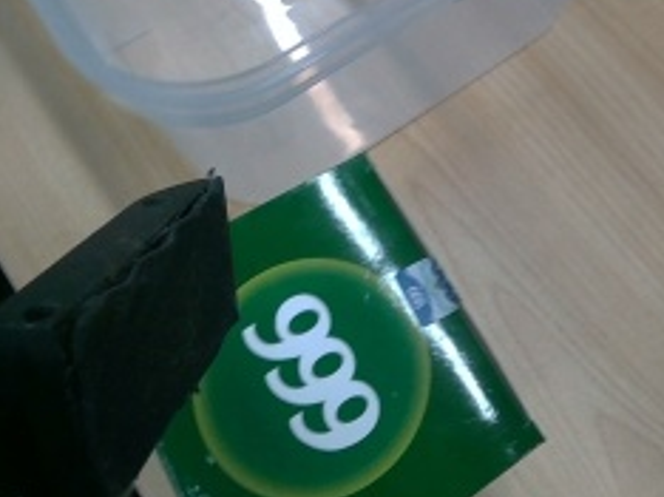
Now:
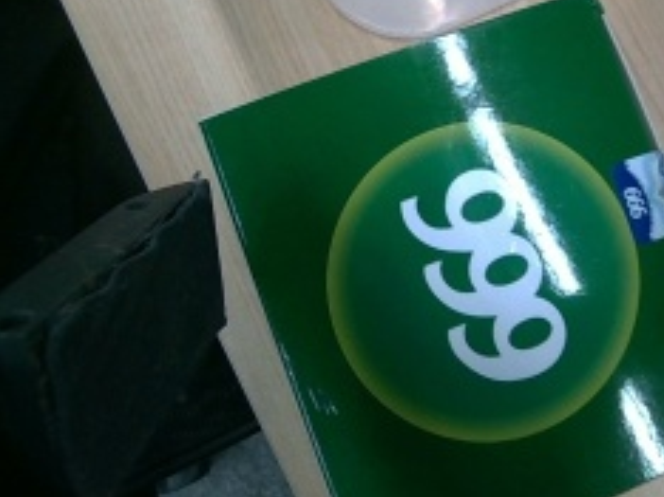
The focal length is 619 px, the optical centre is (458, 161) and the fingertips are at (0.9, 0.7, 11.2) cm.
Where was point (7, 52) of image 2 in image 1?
out of view
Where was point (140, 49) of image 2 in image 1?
[48, 252]
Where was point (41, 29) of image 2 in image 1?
out of view
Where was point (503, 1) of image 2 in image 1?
[347, 158]
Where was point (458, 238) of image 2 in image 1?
[288, 348]
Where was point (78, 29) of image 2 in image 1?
out of view
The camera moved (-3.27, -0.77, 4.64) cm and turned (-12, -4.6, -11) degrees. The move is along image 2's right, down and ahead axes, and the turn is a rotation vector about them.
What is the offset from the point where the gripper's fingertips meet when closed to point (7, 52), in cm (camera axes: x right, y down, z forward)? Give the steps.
Same point in image 1: out of view, so can't triangulate
Estimated depth ≈ 21.0 cm
Right of the camera ≈ -15.5 cm
Down from the camera ≈ -3.7 cm
Offset = (right, down, depth) - fingertips = (-15.5, -3.7, 21.0) - (0.9, 0.7, 11.2) = (-16.4, -4.4, 9.8) cm
Is that point where the fingertips would close? no
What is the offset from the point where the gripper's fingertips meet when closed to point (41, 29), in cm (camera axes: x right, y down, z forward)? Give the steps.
Same point in image 1: out of view, so can't triangulate
Estimated depth ≈ 21.7 cm
Right of the camera ≈ -14.8 cm
Down from the camera ≈ -4.7 cm
Offset = (right, down, depth) - fingertips = (-14.8, -4.7, 21.7) - (0.9, 0.7, 11.2) = (-15.7, -5.4, 10.5) cm
Is that point where the fingertips would close? no
